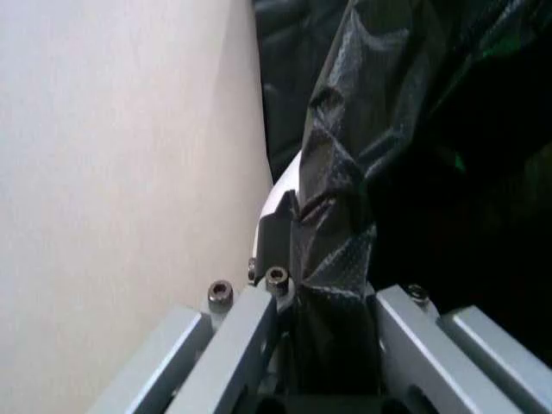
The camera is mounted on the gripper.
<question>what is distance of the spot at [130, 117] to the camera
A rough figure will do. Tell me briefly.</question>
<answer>30 cm from the camera.</answer>
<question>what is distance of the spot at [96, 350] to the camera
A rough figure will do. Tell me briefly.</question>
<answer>34 cm from the camera.</answer>
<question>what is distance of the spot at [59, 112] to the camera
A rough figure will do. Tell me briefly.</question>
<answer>28 cm from the camera.</answer>
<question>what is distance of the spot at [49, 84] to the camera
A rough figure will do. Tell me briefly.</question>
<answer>27 cm from the camera.</answer>
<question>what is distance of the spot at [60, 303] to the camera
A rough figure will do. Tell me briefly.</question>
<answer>32 cm from the camera.</answer>
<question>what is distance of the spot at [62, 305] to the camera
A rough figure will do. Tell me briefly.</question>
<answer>32 cm from the camera.</answer>
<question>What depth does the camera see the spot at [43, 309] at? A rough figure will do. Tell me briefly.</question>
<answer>Around 31 cm.</answer>
